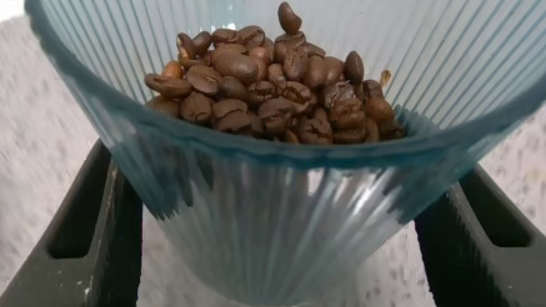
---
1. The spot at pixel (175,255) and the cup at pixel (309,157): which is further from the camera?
The spot at pixel (175,255).
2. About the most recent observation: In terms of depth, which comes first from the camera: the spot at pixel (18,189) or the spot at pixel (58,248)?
The spot at pixel (58,248).
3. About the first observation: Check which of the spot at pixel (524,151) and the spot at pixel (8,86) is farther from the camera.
The spot at pixel (8,86).
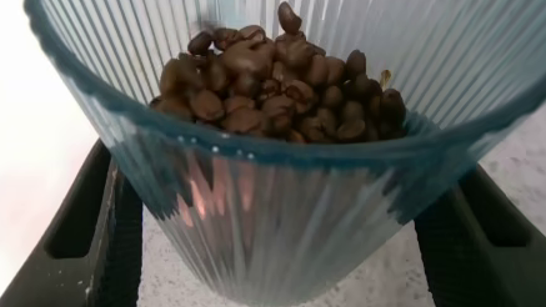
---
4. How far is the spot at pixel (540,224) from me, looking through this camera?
22.8 cm.
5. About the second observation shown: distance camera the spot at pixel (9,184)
33.3 cm.
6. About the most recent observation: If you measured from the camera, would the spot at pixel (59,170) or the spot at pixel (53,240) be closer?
The spot at pixel (53,240).
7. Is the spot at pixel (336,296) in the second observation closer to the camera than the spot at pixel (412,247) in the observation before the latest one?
No.
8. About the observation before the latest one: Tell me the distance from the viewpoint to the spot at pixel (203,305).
17.6 cm.
